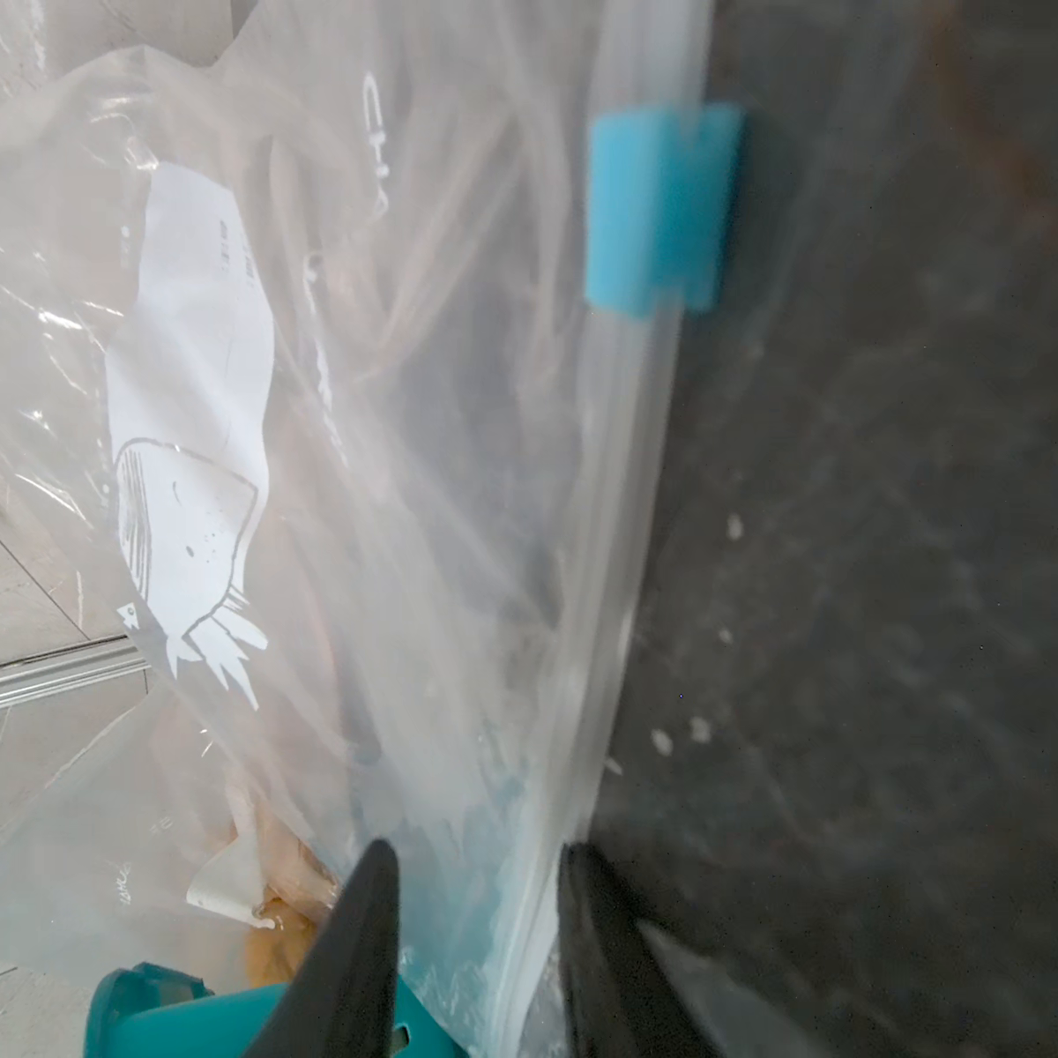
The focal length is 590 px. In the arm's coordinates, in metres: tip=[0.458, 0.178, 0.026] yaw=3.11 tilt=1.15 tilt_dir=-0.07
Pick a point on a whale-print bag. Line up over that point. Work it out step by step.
Whale-print bag: at (218, 413)
Going straight down, the gripper lands at: (552, 840)
Error right in the image ≈ -0.122 m
Error up in the image ≈ 0.044 m
Image right, in the arm's axes = (cos(yaw), sin(yaw)) = (cos(3.11), sin(3.11)) = (-1.000, 0.032)
Image up, in the arm's axes = (-sin(yaw), cos(yaw)) = (-0.032, -1.000)
Move = error right × image right + error up × image up = -0.122 × (-1.000, 0.032) + 0.044 × (-0.032, -1.000) = (0.121, -0.048) m
Target = tip + move = (0.458, 0.178) + (0.121, -0.048) = (0.579, 0.130) m
Distance to move = √(0.121² + (-0.048)²) = 0.130 m
Already lined up (within 0.02 m)? 0.130 ≥ 0.02, so no
